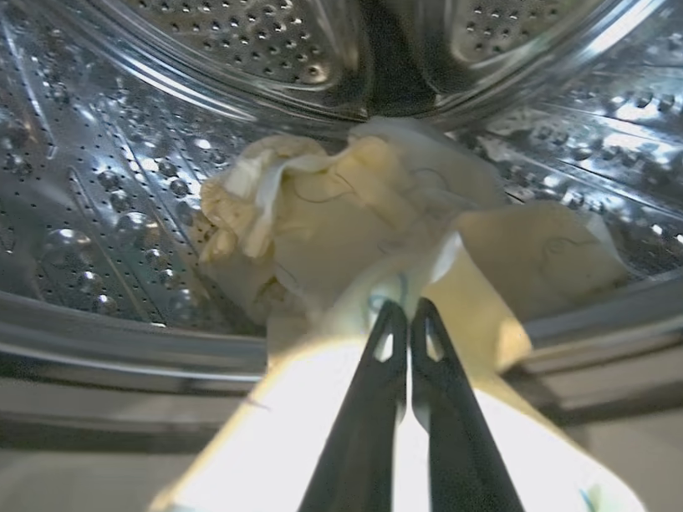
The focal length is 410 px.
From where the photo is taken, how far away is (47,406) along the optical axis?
166 millimetres

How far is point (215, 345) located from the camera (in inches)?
8.13

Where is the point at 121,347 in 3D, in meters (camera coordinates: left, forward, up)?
(0.093, 0.190, -0.039)

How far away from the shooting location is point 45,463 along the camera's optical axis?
0.511 feet

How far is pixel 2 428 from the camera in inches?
6.08

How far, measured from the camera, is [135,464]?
167 mm

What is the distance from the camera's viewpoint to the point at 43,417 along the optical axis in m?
0.163

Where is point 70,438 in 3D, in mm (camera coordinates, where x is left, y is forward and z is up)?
(99, 164, -67)

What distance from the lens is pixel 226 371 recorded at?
0.195 m

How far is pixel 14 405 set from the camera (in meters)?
0.160
